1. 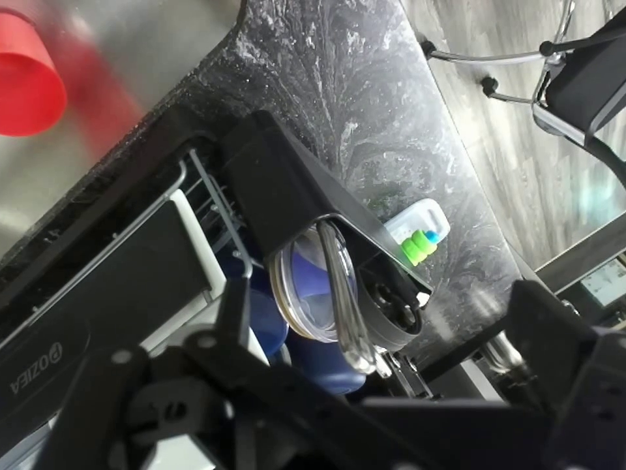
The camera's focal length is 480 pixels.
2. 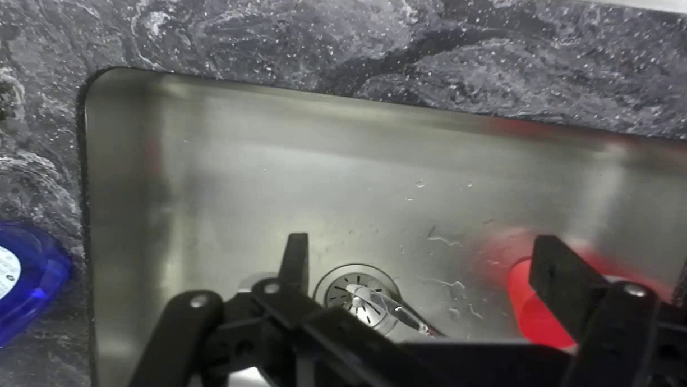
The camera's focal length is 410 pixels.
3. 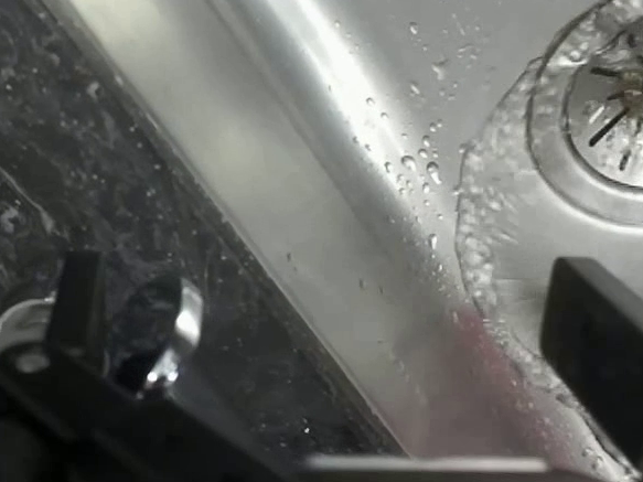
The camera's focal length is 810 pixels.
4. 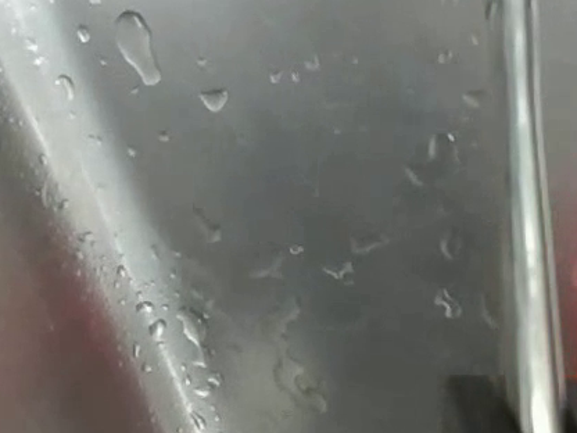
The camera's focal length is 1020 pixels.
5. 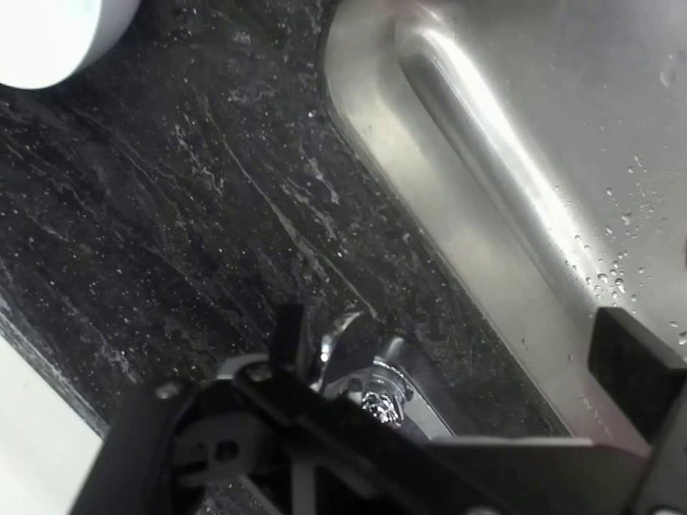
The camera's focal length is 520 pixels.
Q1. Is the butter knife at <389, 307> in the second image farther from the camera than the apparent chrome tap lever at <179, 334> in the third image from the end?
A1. yes

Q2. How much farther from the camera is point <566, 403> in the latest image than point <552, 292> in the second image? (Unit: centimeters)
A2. 13.7 centimetres

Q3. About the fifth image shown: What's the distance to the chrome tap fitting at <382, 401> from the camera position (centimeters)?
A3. 25.3 centimetres

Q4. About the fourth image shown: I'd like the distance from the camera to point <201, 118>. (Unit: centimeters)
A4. 34.7 centimetres

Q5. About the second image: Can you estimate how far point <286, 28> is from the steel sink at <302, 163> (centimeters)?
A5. 19.5 centimetres

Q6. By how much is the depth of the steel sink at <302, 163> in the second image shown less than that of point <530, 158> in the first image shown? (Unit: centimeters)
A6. 253.7 centimetres

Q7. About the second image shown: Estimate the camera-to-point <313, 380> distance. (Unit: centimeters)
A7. 9.8 centimetres

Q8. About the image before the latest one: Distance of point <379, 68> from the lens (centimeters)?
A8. 32.5 centimetres

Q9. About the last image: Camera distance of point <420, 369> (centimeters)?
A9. 27.1 centimetres

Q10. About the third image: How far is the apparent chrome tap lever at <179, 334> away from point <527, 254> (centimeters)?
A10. 20.1 centimetres

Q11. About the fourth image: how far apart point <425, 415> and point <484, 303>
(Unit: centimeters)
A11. 5.3 centimetres

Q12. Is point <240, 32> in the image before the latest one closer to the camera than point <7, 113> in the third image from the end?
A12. no

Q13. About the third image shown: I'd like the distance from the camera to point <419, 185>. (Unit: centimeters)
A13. 37.8 centimetres

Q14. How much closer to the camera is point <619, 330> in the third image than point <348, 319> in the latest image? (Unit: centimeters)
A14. 13.5 centimetres

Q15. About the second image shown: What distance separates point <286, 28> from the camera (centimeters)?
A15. 31.6 centimetres

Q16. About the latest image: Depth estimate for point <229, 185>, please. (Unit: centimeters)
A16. 27.2 centimetres

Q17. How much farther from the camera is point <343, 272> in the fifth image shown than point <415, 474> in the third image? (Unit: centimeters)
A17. 16.8 centimetres

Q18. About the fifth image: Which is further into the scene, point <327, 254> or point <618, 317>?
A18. point <327, 254>

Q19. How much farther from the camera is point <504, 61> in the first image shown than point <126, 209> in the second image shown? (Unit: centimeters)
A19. 119.5 centimetres

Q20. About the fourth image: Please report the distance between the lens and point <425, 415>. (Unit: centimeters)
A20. 37.2 centimetres

